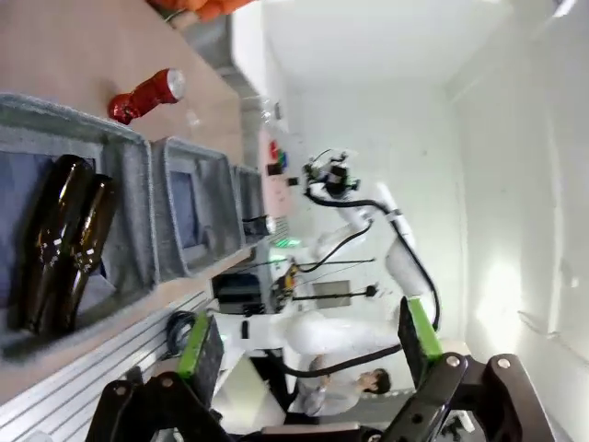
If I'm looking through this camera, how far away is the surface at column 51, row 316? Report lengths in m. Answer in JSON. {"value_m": 0.29}
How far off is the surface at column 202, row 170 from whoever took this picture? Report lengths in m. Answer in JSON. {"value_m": 0.73}
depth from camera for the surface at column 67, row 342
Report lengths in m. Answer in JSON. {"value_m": 0.25}
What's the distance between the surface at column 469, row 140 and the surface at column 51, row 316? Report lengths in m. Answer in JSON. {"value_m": 3.46}
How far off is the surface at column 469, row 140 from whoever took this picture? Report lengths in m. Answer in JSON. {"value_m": 2.94}
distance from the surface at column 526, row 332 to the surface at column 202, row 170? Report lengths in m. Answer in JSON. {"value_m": 2.61}
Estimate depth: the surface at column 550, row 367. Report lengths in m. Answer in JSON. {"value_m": 1.69}
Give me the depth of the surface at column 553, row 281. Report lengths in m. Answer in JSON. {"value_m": 1.72}
